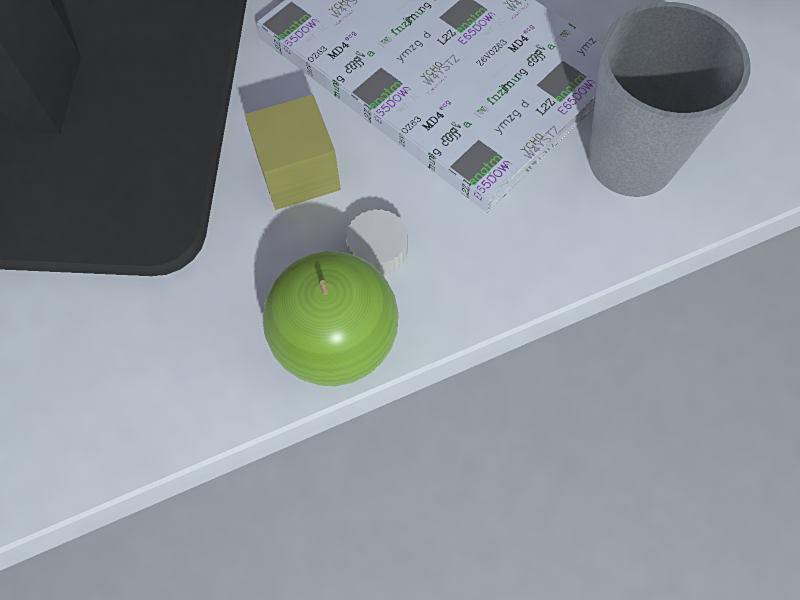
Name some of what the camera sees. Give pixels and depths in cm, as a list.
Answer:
- book [449, 78]: 47.5 cm
- cup [665, 77]: 43.8 cm

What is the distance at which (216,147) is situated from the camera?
463 millimetres

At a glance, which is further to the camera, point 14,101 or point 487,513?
point 487,513

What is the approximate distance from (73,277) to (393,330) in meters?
0.182

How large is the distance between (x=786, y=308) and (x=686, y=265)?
31.26 inches

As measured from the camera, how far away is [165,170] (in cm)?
45.6

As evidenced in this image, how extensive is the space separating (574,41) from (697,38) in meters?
0.089

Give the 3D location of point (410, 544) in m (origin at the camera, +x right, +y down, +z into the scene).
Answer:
(0.013, 0.304, 1.024)

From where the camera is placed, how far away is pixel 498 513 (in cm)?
103.8

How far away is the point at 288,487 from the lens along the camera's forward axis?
1.055 meters

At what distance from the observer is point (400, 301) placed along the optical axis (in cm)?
43.3

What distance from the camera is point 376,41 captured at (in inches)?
19.15

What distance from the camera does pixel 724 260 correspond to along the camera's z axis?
1180 mm

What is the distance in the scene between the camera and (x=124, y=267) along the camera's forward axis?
1.420 ft

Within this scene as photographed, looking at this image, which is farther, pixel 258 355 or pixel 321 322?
pixel 258 355

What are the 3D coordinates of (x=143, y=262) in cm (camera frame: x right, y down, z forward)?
(-13.5, -2.0, 43.3)

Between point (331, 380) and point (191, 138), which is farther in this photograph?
point (191, 138)

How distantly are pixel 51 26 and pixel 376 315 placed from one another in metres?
0.251
